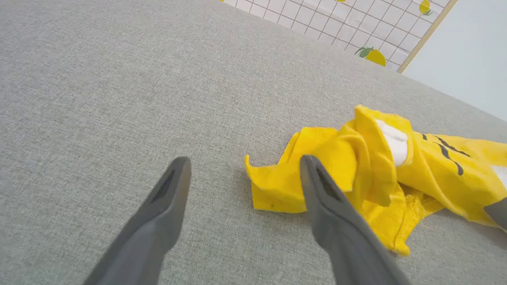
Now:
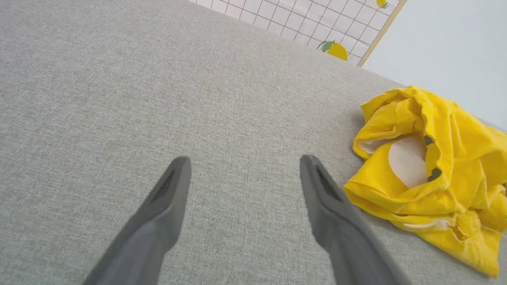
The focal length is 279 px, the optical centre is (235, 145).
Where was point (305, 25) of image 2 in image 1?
[343, 31]
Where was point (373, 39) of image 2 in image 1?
[414, 46]
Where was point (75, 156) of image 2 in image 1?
[144, 150]
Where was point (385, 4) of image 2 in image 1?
[428, 11]
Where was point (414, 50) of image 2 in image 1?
[457, 59]
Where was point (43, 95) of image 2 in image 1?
[114, 93]
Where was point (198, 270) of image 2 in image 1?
[256, 262]
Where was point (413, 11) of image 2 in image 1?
[457, 18]
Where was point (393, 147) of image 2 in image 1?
moved
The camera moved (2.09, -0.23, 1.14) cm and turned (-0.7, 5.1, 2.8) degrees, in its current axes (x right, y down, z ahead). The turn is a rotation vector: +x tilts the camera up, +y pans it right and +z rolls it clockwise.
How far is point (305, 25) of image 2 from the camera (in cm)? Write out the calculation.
Match in image 1: (343, 31)
Lens distortion: small
Corrected for the turn = (343, 31) rotated by (0.7, -5.1, -2.8) degrees = (310, 26)
Disparity in x = 310 − 305 = 5 px, too small to triangulate
Depth by eye ≈ 89.9 cm
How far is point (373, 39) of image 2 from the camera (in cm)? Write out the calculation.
Match in image 1: (414, 46)
Lens distortion: small
Corrected for the turn = (414, 46) rotated by (0.7, -5.1, -2.8) degrees = (377, 40)
Disparity in x = 377 − 373 = 4 px, too small to triangulate
Depth by eye ≈ 90.5 cm
